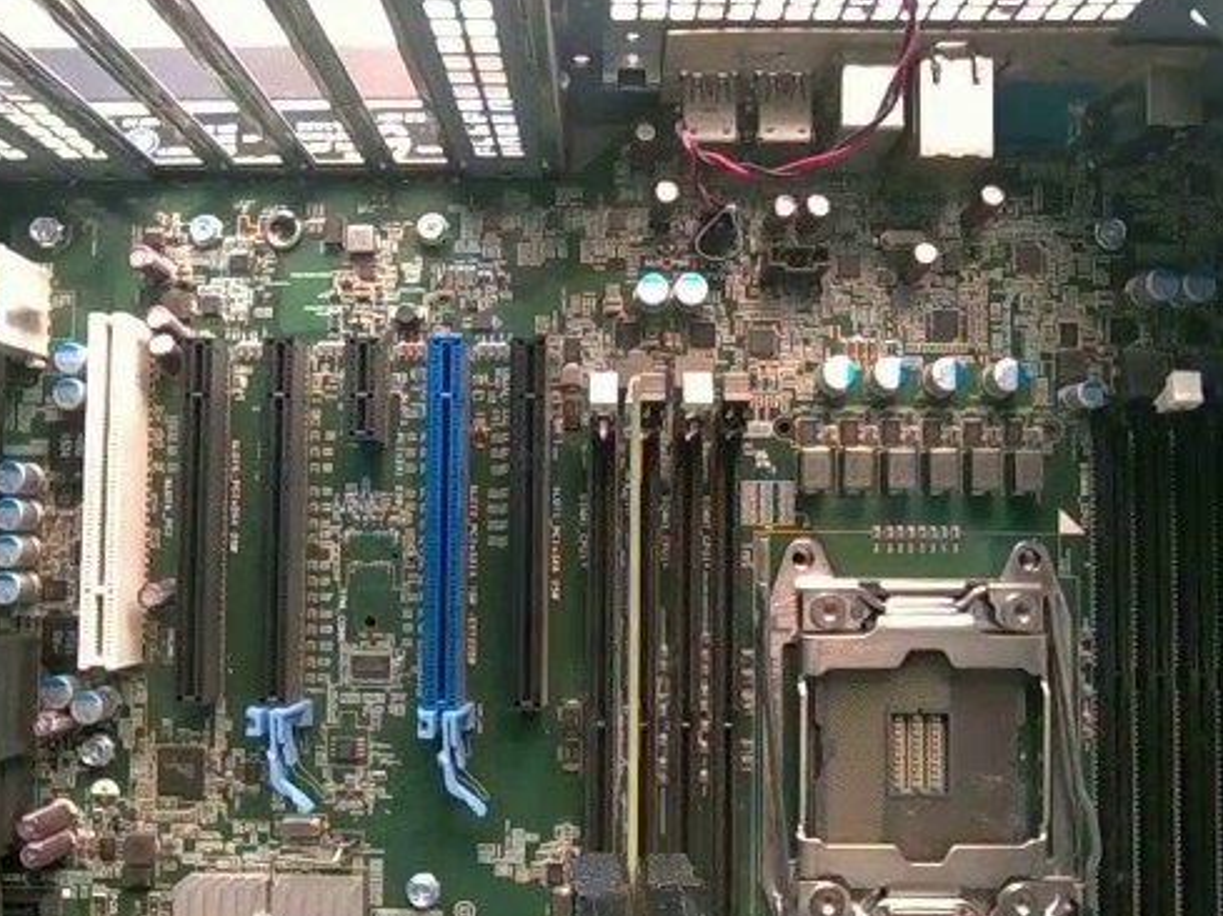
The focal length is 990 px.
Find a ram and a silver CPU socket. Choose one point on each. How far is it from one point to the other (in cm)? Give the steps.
Ram: at (631, 644), depth ~ 23.9 cm
Silver CPU socket: at (926, 747), depth ~ 24.0 cm
Difference in the image plane ~ 7.7 cm
Depth difference = 24.0 - 23.9 = 0.1 cm
Straight-line distance = sqrt(difference in the image plane**2 + depth difference**2) = sqrt(7.7**2 + 0.1**2) = 7.7 cm
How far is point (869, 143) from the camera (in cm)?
23.1
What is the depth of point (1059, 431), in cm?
24.5
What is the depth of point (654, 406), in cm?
23.4
